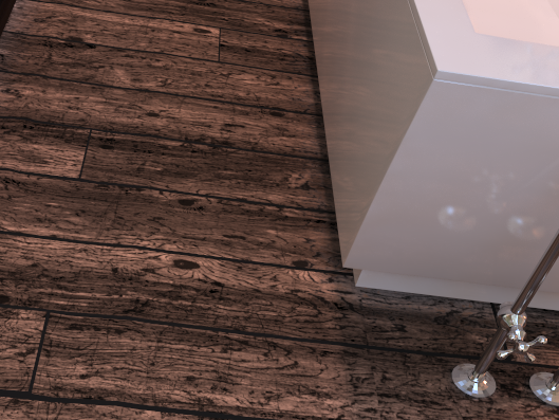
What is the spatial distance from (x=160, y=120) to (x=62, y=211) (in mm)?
440

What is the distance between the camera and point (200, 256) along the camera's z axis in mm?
1955

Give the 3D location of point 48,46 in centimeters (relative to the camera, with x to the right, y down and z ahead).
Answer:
(-63, -44, 249)

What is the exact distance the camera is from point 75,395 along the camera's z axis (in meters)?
1.62

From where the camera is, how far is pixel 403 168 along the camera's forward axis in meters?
1.53

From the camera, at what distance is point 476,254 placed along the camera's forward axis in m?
1.79

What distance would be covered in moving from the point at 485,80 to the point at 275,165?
955 mm

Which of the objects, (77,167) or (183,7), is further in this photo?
(183,7)

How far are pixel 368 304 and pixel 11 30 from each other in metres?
1.28

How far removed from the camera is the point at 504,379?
6.12ft

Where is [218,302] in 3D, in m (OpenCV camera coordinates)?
(-0.12, 0.18, 1.86)

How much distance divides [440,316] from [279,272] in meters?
0.34

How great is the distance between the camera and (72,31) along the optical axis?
8.45ft

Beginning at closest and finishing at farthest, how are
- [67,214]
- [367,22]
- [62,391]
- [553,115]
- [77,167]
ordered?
[553,115] → [62,391] → [367,22] → [67,214] → [77,167]

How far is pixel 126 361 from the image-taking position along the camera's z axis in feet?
5.58

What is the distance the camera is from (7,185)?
2.00m

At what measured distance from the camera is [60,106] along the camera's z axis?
2.28 m

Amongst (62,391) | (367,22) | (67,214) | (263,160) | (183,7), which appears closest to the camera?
(62,391)

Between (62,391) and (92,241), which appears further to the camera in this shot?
(92,241)

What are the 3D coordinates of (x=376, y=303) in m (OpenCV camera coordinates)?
(0.20, 0.19, 1.96)

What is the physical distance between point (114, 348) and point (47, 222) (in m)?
0.36

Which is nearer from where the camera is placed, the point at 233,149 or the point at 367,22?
the point at 367,22

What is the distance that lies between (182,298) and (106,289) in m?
0.15
